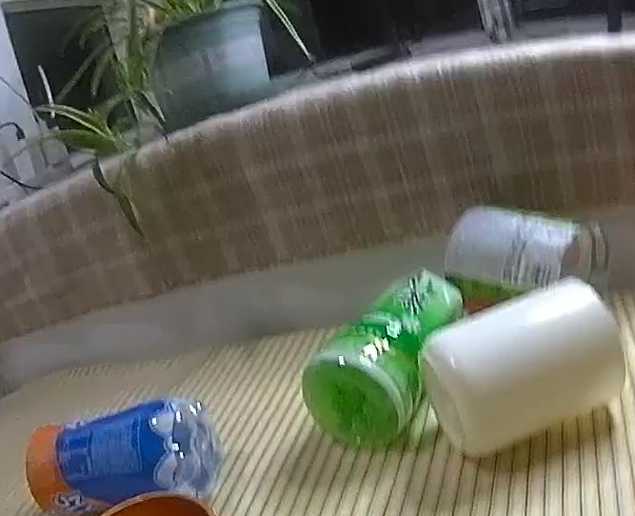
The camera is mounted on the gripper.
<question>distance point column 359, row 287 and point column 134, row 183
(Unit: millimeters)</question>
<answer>My estimate is 223 millimeters.</answer>
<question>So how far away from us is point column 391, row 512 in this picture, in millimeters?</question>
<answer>280 millimeters.</answer>
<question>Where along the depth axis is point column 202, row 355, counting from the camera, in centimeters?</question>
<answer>I'd estimate 53.0 centimeters.</answer>
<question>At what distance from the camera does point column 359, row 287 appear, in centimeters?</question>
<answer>It's about 50.3 centimeters away.</answer>
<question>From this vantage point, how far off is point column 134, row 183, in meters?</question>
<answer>0.512 meters, roughly.</answer>
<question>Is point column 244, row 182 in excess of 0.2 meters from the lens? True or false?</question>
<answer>true</answer>
